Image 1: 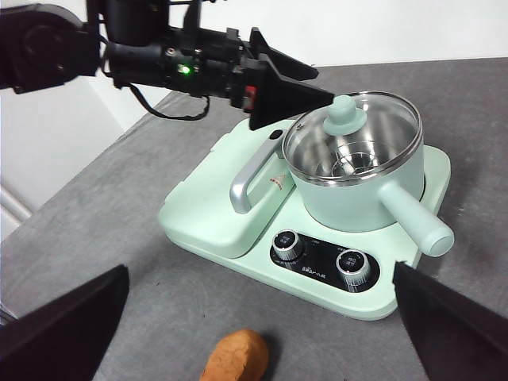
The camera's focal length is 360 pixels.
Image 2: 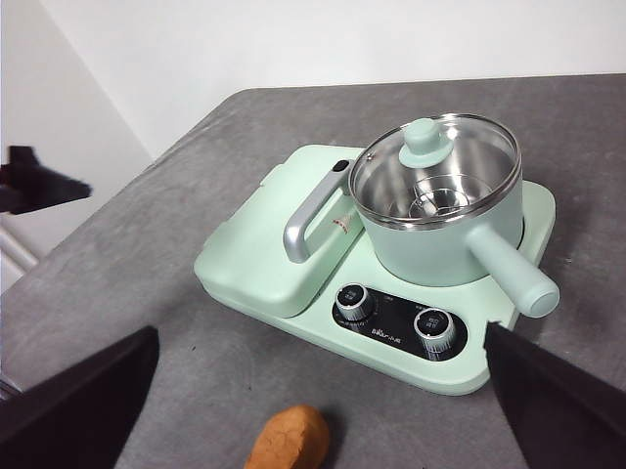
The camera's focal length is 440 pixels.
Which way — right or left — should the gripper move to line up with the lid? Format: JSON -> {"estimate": "right"}
